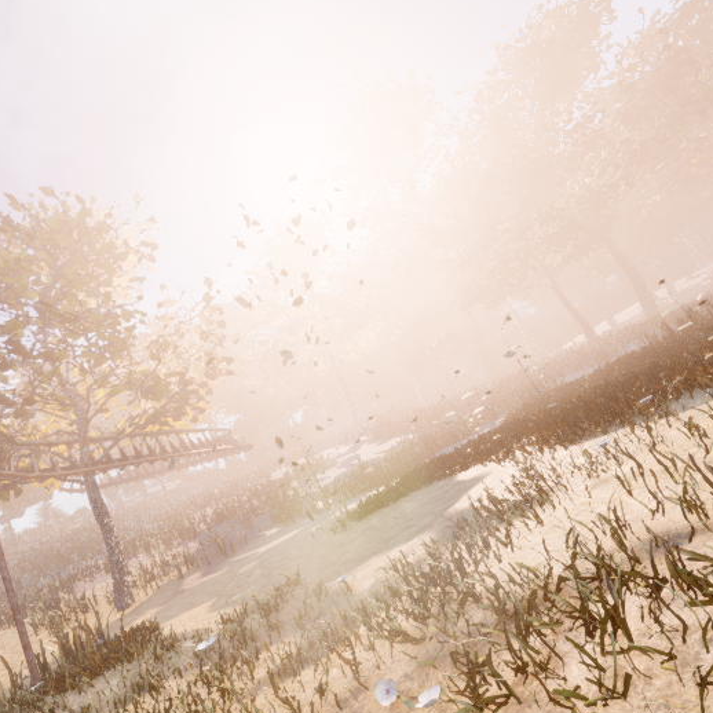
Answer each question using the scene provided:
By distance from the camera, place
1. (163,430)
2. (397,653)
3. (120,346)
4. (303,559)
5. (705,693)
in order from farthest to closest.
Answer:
1. (163,430)
2. (120,346)
3. (303,559)
4. (397,653)
5. (705,693)

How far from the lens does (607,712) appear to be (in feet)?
8.61

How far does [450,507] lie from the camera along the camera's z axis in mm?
9166

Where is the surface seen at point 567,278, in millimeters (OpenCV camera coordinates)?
(34663, -12777, 76657)

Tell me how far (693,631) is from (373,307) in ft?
162

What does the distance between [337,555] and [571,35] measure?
5978 centimetres

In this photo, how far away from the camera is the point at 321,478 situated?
1243 inches

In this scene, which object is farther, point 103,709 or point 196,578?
point 196,578

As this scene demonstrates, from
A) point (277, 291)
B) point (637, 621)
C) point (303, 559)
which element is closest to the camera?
point (637, 621)

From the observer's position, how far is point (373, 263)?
57.4m

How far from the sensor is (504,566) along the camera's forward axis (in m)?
4.71

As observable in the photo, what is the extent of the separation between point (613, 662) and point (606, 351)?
120 ft

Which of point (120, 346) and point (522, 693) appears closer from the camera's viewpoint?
point (522, 693)

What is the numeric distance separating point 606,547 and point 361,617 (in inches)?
107

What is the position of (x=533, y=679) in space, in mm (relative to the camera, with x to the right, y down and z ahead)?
(1230, 2268, 3089)

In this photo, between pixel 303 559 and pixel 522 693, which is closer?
pixel 522 693

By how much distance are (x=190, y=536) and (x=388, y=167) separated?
52.9m

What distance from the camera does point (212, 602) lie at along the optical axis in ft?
36.7

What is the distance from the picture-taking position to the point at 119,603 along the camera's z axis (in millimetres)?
18112

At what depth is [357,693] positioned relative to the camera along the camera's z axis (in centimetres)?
406

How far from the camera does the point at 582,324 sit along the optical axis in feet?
152

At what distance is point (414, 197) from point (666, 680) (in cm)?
4948

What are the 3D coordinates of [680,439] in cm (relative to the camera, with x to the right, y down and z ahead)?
(376, 98, 540)
